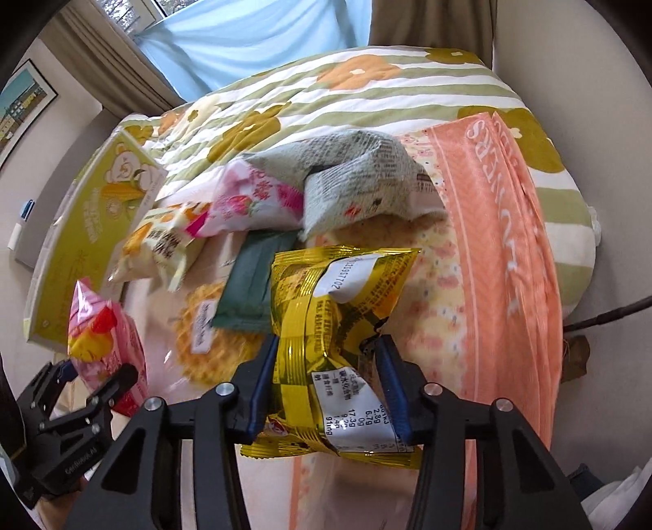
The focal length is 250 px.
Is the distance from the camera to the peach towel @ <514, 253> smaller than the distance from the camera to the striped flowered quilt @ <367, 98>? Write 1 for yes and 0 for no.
1
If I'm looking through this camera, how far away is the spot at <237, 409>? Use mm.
68 millimetres
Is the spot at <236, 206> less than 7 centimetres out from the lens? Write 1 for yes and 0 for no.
0
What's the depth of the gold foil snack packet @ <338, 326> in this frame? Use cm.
9.8 centimetres
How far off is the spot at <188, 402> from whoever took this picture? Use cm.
7.0 centimetres
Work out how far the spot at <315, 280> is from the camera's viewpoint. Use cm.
10.4 centimetres
